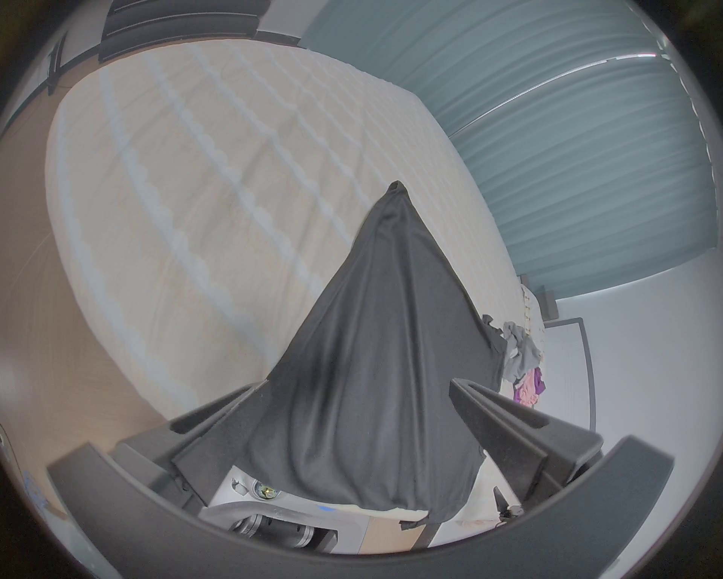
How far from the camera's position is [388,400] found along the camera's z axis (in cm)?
21.2

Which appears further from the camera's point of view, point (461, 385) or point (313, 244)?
point (313, 244)

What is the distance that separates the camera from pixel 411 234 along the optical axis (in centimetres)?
30.7

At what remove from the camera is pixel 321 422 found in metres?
0.157

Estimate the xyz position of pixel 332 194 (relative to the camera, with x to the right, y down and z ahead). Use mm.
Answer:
(-34, -122, 234)

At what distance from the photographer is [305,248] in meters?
0.197

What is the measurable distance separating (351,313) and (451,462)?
35.0 cm

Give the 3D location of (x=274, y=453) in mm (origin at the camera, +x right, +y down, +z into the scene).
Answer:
(-72, 138, 128)

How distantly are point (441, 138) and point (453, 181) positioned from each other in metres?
0.392

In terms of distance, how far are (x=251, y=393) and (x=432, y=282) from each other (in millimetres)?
307

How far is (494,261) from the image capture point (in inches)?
29.11

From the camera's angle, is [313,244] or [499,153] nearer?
[313,244]

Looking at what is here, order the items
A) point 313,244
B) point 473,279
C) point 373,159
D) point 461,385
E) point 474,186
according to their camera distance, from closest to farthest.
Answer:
1. point 461,385
2. point 313,244
3. point 373,159
4. point 473,279
5. point 474,186

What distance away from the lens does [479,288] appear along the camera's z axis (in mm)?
506

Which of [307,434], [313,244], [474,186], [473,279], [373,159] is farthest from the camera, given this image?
[474,186]

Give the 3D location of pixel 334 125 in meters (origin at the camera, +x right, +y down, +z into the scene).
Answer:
(-0.042, -0.279, 0.271)

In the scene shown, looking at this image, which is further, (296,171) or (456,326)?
(456,326)

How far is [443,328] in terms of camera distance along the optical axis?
318 mm

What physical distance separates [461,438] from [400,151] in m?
0.640

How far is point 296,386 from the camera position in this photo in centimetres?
15.5

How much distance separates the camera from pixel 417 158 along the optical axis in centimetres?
45.5

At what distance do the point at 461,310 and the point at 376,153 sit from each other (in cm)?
35.9

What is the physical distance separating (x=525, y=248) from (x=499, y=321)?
1.249 meters
